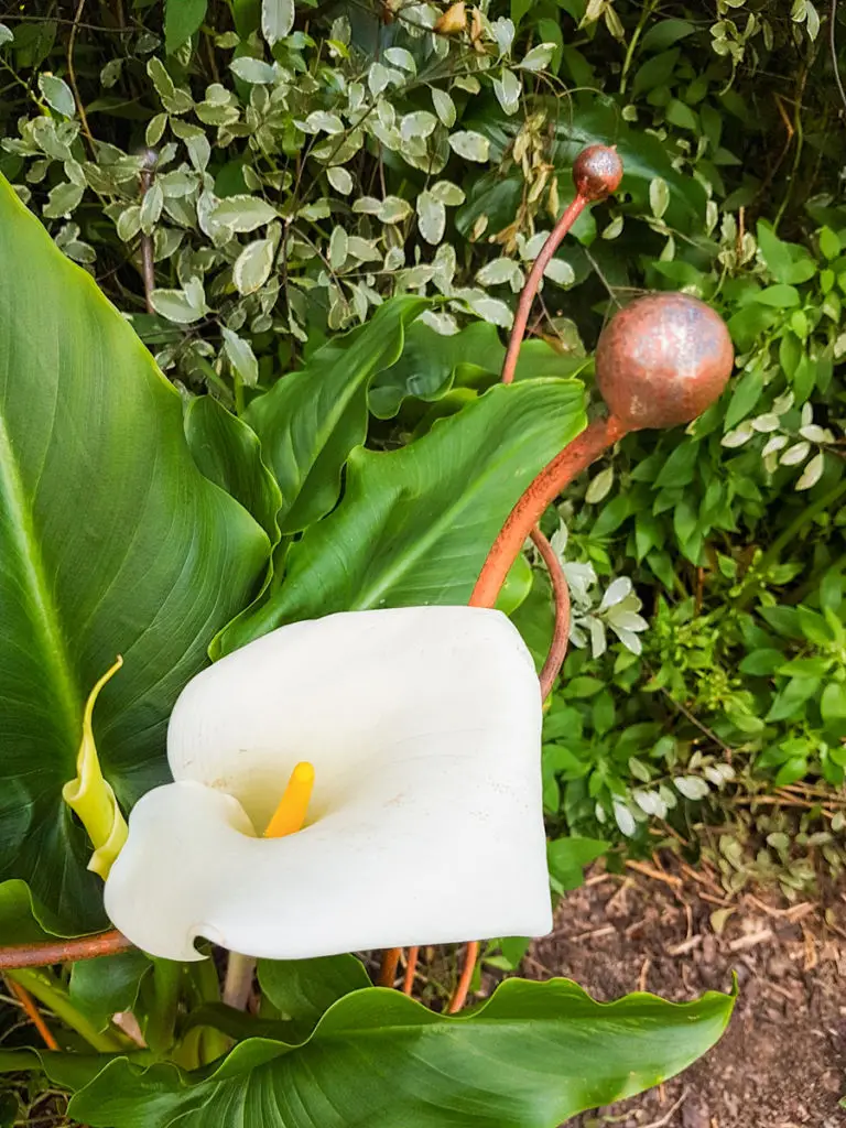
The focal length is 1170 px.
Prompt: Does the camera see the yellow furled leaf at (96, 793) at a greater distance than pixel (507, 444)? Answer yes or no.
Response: No

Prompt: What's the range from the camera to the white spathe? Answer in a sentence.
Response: The white spathe sits 38.9 cm from the camera.

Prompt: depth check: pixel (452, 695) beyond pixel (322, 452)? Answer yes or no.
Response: No

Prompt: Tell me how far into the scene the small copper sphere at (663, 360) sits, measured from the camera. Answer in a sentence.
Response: Looking through the camera, the small copper sphere at (663, 360) is about 35.1 cm away.

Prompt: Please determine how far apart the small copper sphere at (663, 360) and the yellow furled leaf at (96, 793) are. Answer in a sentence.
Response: As the crow flies, the small copper sphere at (663, 360) to the yellow furled leaf at (96, 793) is 23.8 cm.

